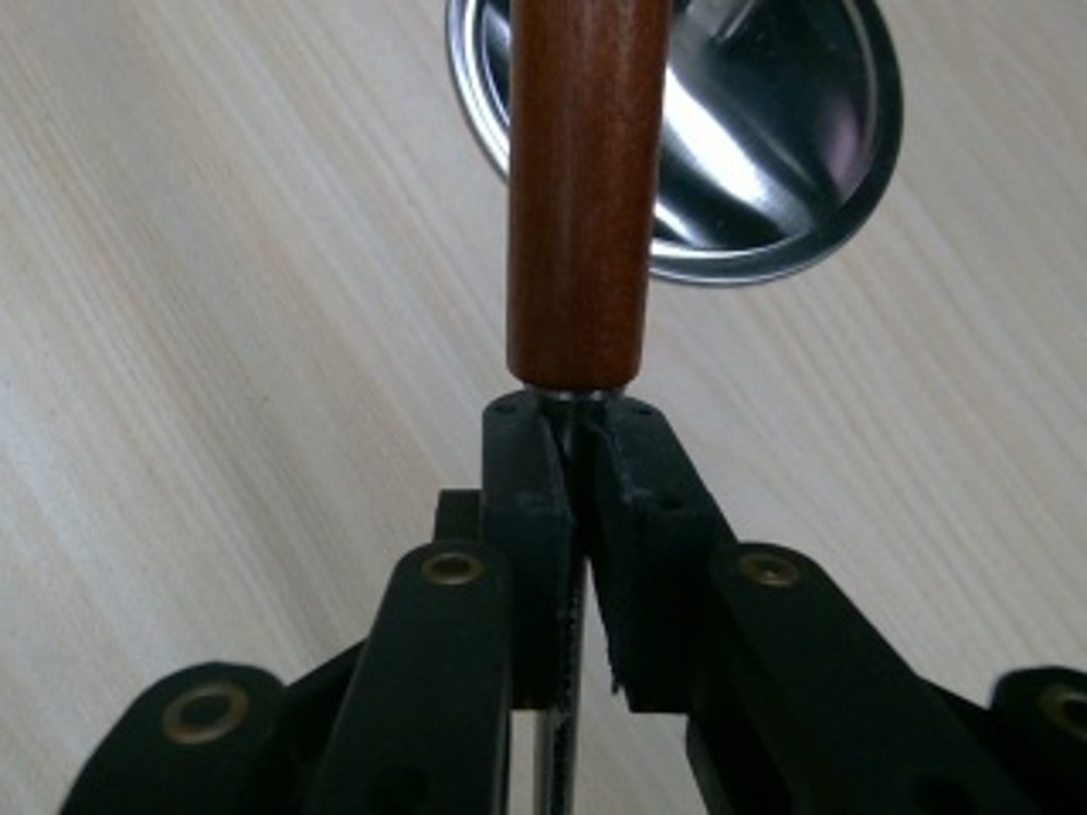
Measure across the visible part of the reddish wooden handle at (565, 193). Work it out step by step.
Physical size ≈ 1.6 cm
Edge pixels: (512, 193), (654, 195)
Apparent size = √((654 − 512)² + (195 − 193)²) = 142 px
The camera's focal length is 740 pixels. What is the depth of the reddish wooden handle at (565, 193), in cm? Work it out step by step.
Distance = focal length × physical size ÷ apparent size = 740 × 1.6 ÷ 142 = 8.3 cm
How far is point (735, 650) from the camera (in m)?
0.064
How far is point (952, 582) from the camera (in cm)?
20.9
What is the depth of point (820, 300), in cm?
21.8
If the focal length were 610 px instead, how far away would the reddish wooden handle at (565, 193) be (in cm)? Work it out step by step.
Distance = focal length × physical size ÷ apparent size = 610 × 1.6 ÷ 142 = 6.9 cm
